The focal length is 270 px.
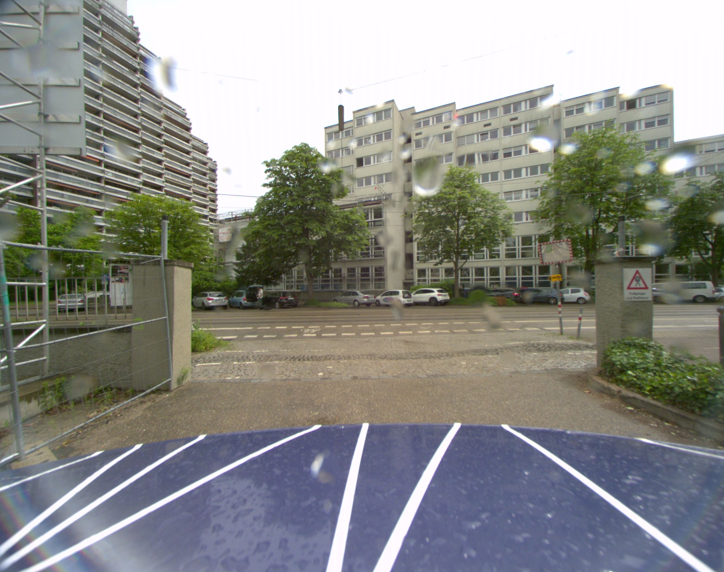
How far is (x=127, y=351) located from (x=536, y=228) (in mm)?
38842

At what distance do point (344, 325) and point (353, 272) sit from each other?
2341cm

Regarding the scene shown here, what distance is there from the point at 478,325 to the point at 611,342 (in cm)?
796

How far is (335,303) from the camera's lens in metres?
23.2

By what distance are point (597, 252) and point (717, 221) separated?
1017 cm

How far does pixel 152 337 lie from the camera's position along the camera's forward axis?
3938mm

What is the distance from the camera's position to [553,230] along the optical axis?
105 feet

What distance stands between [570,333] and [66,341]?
1367cm

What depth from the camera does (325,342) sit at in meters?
9.46

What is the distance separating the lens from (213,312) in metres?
21.8

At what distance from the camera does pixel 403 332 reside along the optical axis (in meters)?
10.7

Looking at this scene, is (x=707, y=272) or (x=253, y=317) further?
(x=707, y=272)

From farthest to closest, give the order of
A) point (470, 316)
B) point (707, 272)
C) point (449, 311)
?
point (707, 272) → point (449, 311) → point (470, 316)

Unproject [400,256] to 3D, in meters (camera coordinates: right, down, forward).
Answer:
(5.21, -3.92, 36.31)

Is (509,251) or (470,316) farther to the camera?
(509,251)

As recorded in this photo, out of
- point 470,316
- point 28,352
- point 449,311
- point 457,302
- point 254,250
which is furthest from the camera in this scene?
point 254,250

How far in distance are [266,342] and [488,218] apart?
21.3m

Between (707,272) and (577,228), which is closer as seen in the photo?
(577,228)

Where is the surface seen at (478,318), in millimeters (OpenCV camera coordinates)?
(6249, 1755, 14397)

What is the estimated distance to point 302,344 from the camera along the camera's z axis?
9.12 meters

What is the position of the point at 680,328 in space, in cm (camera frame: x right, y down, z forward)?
(1284, 171, 1071)

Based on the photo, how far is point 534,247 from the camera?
32963mm

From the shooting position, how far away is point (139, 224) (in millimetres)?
24278
